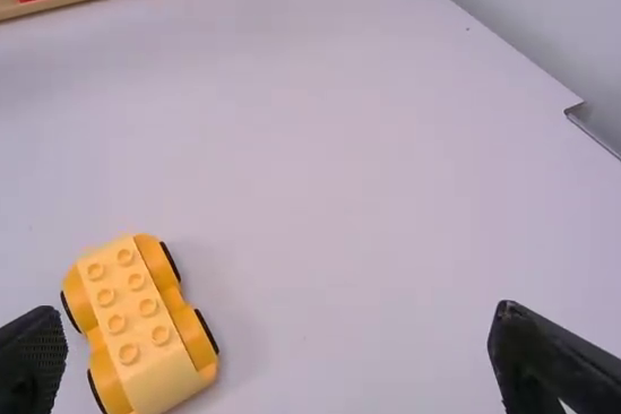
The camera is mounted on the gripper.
- If I add a logo on one half, which half keeps it off the dark wheel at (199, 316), right or left?
- right
- In which direction, right or left, would the dark wheel travel across the frame if it were taken away from the middle?
- left
